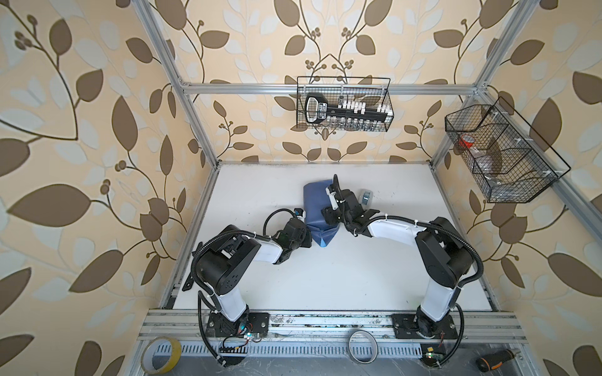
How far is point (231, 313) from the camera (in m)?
0.61
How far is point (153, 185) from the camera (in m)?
0.80
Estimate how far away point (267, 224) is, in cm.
86.7
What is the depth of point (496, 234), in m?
0.85
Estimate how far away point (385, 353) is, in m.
0.71
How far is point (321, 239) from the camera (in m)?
0.95
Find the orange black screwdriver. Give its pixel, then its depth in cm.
(486, 363), 66.6 cm
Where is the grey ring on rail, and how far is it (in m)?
(375, 352), 0.712 m
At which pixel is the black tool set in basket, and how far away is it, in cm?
(346, 114), 86.5 cm
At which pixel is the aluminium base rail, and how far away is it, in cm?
(155, 325), 77.1 cm
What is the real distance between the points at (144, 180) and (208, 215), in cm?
33.1
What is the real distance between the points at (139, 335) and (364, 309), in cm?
74.2
